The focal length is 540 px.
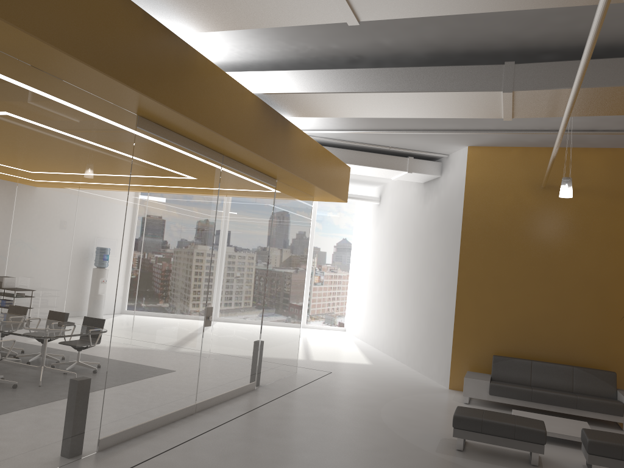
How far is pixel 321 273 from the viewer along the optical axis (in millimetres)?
17731

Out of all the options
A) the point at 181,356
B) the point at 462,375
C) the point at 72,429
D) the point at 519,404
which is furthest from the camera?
the point at 462,375

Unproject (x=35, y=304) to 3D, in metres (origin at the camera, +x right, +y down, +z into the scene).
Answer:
(-2.23, 0.57, 4.36)

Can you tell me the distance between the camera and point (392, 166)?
36.3 feet

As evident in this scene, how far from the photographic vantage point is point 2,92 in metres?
3.95

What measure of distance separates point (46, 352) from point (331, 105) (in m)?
4.33

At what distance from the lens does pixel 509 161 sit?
9.85 m

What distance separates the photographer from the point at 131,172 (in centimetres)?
535

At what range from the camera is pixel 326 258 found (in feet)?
58.4

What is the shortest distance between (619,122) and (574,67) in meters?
2.98

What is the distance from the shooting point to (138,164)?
17.8ft

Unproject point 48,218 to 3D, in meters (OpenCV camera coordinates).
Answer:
(-2.16, -0.13, 4.42)

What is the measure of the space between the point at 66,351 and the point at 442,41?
15.8ft

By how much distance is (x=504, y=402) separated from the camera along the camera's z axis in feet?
28.0

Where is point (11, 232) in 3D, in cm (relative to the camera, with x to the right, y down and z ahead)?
(-228, -1, 410)

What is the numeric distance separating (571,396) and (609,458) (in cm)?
261

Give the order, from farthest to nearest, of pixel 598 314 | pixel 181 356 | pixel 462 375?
1. pixel 462 375
2. pixel 598 314
3. pixel 181 356

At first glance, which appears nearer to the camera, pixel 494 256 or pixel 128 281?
pixel 128 281

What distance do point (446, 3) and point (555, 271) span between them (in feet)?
21.5

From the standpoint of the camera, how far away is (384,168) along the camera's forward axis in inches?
435

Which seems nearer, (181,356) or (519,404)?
(181,356)

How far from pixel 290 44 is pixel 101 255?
3211 millimetres

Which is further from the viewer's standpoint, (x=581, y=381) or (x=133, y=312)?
(x=581, y=381)
